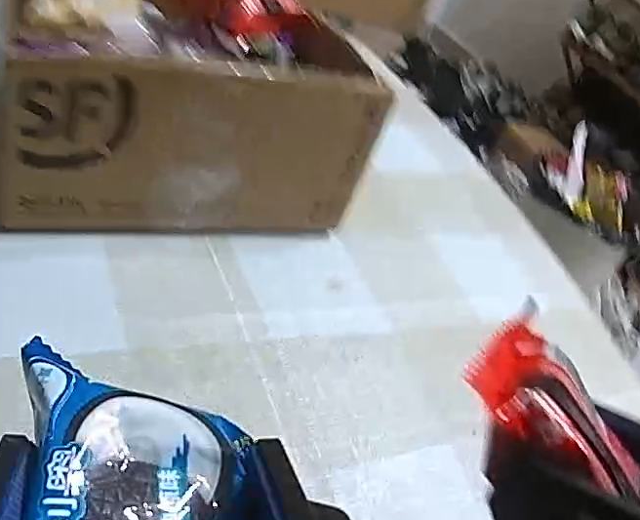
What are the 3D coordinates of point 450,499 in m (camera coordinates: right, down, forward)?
(0.070, 0.114, 0.276)

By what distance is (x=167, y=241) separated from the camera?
1.103 ft

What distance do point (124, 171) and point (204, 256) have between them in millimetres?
72

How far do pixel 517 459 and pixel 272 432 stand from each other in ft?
0.566

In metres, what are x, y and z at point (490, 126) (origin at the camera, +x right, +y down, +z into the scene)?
(0.618, -0.462, 2.023)

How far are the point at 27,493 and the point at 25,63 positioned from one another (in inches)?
8.25

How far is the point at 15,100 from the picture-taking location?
0.793 feet

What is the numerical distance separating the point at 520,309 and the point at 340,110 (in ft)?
0.668

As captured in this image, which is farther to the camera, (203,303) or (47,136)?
(203,303)

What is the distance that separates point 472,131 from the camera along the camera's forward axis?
199.9 cm

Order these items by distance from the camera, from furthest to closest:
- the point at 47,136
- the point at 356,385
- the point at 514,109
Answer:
the point at 514,109 → the point at 356,385 → the point at 47,136

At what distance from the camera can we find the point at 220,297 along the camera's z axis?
0.320m

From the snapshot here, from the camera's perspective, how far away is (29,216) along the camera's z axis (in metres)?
0.289

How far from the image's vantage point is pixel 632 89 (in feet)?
5.513

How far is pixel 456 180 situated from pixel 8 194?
0.386 meters

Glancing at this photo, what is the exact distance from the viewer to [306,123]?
1.022ft

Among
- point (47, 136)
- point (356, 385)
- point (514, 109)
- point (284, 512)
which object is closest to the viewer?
point (284, 512)

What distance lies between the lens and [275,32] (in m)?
0.352

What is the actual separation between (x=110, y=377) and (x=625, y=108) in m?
2.037

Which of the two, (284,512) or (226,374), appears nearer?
(284,512)

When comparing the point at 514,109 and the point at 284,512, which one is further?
the point at 514,109

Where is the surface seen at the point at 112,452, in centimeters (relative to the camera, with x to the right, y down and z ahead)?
(-3.6, 3.5, 10.0)

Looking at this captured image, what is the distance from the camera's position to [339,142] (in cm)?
32.7
